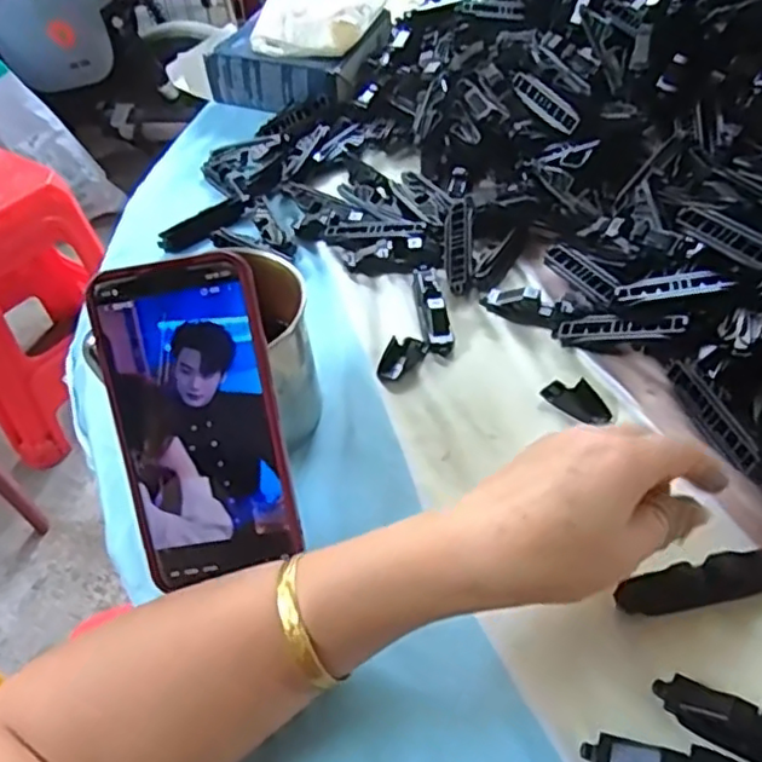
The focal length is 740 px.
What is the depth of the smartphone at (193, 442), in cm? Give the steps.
Edges: (162, 260), (229, 573)
True span parallel to the image plane: about 15.3 cm
Apparent span = sqrt((229 - 162)^2 + (573 - 260)^2) = 320 px
Distance from the camera = focal length * true span / apparent span = 740 * 15.3 / 320 = 35.4 cm
